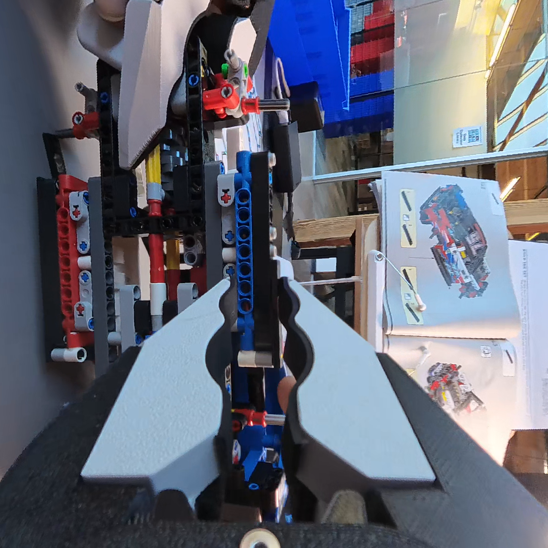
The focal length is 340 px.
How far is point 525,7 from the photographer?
409.3 cm

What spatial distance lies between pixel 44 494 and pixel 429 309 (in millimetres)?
500

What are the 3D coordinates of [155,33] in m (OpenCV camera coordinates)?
(-0.049, -0.096, 0.150)

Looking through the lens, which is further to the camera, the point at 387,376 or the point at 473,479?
the point at 387,376

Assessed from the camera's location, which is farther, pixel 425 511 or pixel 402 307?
pixel 402 307

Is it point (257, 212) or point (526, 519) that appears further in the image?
point (257, 212)

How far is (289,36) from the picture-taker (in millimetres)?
562

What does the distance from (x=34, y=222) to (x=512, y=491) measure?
219 mm

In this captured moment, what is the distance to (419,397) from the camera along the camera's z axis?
0.078 meters

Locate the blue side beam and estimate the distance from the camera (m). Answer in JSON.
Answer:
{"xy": [243, 241], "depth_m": 0.154}

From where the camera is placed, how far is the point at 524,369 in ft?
1.659

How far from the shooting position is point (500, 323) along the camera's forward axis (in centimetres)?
48.4

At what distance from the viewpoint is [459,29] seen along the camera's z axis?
4249mm

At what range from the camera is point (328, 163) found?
5032mm

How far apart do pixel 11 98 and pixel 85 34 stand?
49 millimetres

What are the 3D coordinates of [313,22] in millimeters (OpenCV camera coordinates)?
(55, -350, 534)

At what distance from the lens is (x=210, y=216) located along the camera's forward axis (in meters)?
0.162

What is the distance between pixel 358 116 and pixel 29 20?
16.693 feet
